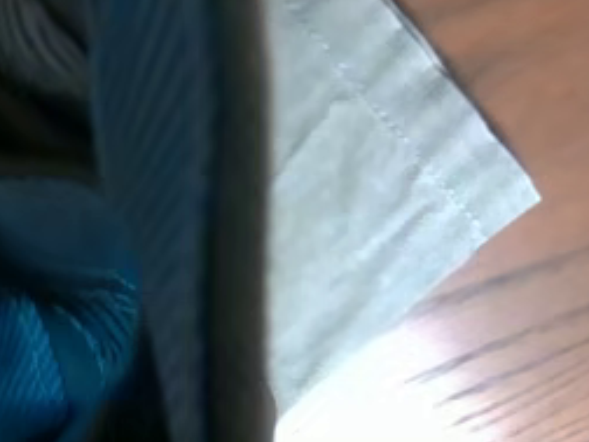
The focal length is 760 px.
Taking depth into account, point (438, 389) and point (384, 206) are 6.2 centimetres apart.
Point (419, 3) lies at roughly 20.1 centimetres from the camera.
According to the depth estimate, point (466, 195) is 21.7 centimetres from the camera.
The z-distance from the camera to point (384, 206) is 21.2 centimetres.
